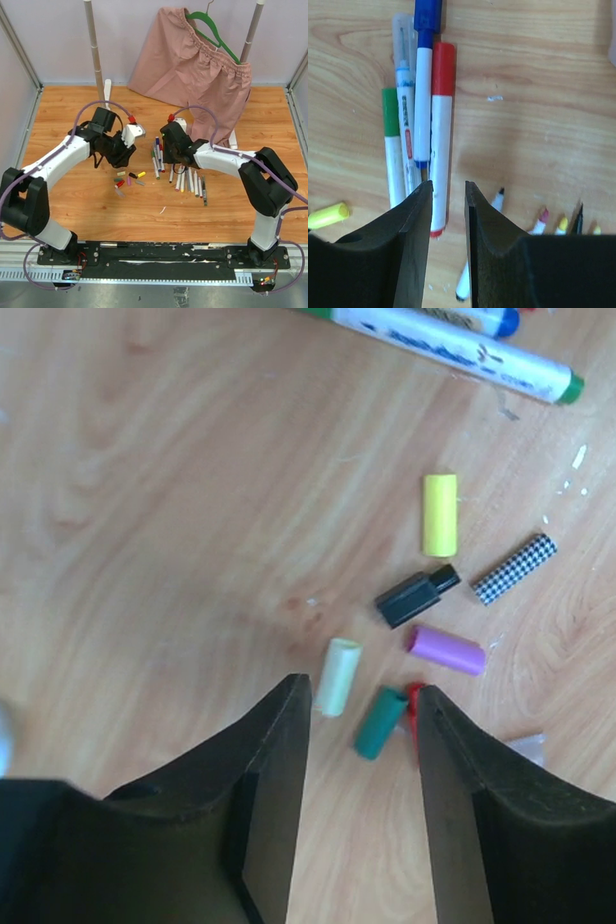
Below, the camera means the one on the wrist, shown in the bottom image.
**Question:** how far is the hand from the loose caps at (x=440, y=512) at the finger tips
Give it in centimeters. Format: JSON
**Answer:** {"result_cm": 8.8}

